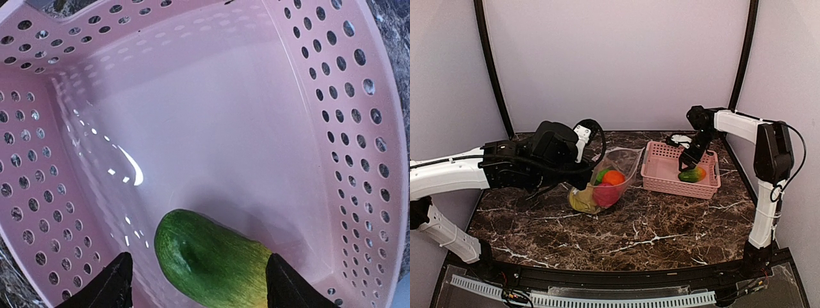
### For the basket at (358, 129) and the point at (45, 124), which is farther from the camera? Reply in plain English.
The farther one is the point at (45, 124).

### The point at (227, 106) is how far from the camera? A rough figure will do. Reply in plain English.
Maybe 148 millimeters.

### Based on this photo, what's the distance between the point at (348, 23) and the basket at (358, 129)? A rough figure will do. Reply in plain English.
Roughly 57 millimeters in a straight line.

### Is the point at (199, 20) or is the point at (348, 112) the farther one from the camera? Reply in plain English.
The point at (199, 20) is deeper.

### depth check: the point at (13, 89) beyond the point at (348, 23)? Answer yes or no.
Yes.

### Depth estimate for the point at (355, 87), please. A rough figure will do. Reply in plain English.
Estimated at 91 millimeters.

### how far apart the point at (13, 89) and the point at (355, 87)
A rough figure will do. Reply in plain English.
I'd say 208 millimeters.

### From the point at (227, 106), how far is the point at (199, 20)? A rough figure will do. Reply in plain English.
Roughly 66 millimeters.

